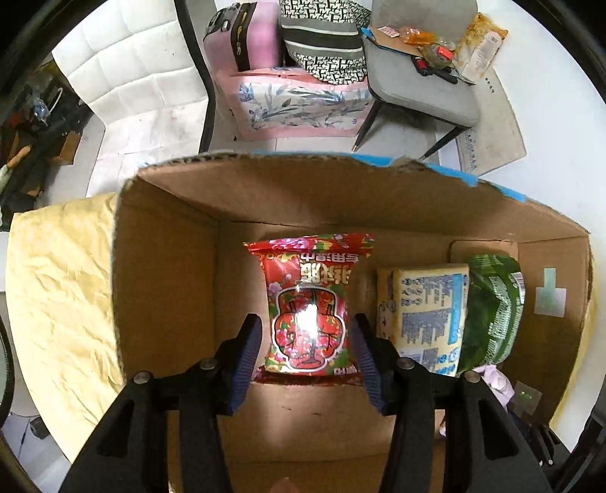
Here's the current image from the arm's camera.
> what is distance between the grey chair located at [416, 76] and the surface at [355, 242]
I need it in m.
Approximately 0.747 m
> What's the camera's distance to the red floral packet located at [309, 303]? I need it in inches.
Approximately 5.7 in
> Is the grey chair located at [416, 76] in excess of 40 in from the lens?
Nope
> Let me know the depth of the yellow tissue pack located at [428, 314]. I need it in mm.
Approximately 141 mm
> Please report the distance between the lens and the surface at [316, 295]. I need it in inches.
Approximately 5.7 in
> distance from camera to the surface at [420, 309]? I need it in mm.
Approximately 141 mm
